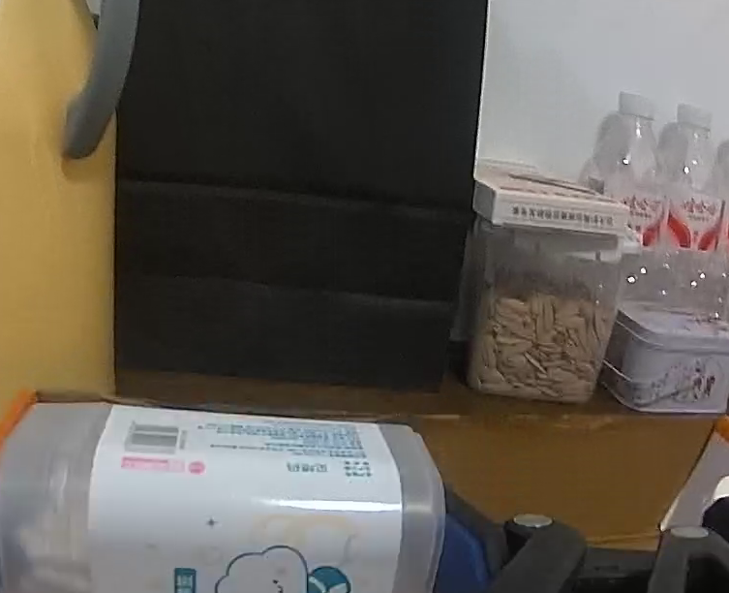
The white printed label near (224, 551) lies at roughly 10 centimetres from the camera.
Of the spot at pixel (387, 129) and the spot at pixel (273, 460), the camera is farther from the spot at pixel (387, 129).
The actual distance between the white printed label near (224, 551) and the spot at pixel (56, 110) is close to 27 centimetres.
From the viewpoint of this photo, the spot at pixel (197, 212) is 46 centimetres away.
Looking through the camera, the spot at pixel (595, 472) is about 32 centimetres away.
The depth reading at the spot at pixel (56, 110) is 31 centimetres.
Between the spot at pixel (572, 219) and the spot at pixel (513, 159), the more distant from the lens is the spot at pixel (513, 159).
